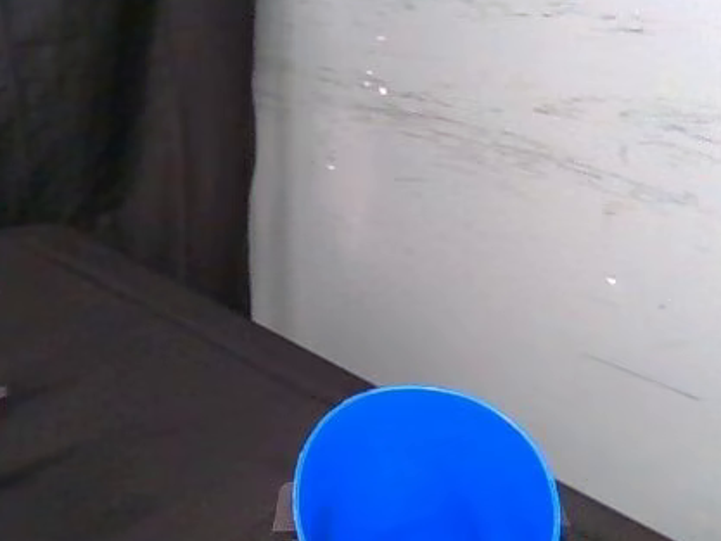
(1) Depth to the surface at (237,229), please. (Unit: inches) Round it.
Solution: 35 in
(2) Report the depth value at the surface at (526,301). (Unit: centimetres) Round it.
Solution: 75 cm
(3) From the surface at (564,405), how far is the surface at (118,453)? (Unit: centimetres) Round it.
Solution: 49 cm
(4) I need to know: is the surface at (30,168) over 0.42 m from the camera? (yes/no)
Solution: Yes
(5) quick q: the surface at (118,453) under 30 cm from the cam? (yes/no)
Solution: No
